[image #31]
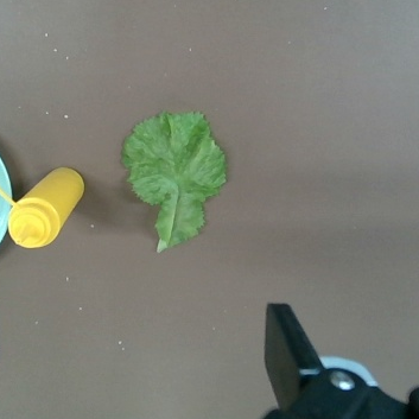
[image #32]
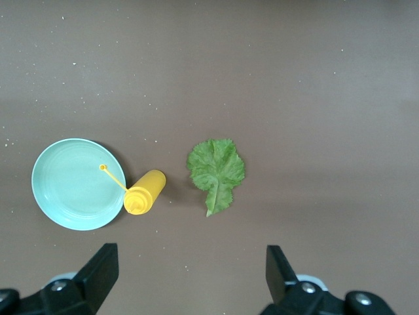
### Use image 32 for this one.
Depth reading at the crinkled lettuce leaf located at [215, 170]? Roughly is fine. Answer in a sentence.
The picture puts the crinkled lettuce leaf located at [215, 170] at a depth of 536 millimetres.

